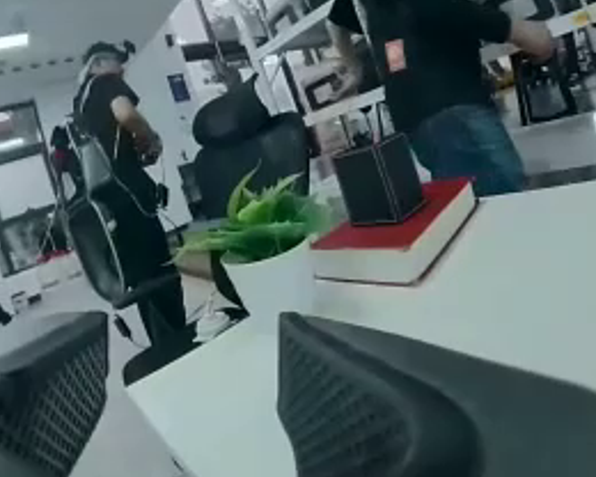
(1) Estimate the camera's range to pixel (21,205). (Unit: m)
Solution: Depth: 3.398 m.
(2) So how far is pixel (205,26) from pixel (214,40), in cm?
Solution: It comes to 30.6 cm.
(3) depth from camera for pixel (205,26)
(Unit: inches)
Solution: Approximately 199.8 in.
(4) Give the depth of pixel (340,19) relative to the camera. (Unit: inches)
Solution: Its depth is about 44.3 in.
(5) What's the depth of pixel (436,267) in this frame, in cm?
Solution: About 46.9 cm from the camera.
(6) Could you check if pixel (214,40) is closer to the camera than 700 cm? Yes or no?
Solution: Yes
